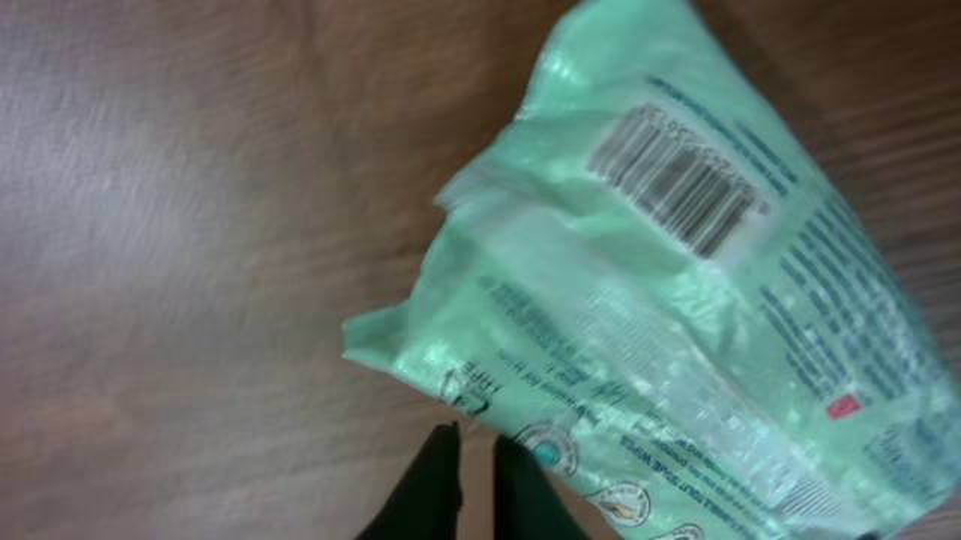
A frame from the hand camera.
Question: Does the end effector need a leftward or rightward shift to align with the green snack bag seen at (658,315)?
Answer: Right

Question: Tell me the distance between the camera and the green snack bag seen at (658,315). Round it.
Answer: Around 8 centimeters

